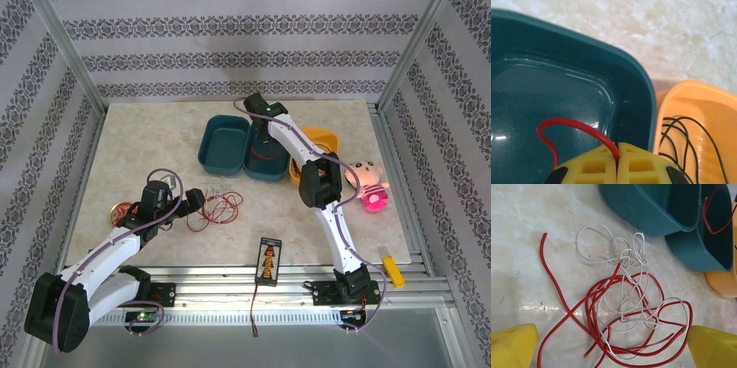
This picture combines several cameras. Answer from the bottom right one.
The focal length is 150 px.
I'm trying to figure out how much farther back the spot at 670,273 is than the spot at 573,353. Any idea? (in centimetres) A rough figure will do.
around 13 centimeters
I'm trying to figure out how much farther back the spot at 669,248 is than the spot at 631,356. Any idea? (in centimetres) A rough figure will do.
around 9 centimeters
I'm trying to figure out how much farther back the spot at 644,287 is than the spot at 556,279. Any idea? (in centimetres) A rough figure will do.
around 8 centimeters
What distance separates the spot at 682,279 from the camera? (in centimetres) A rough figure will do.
around 32 centimeters
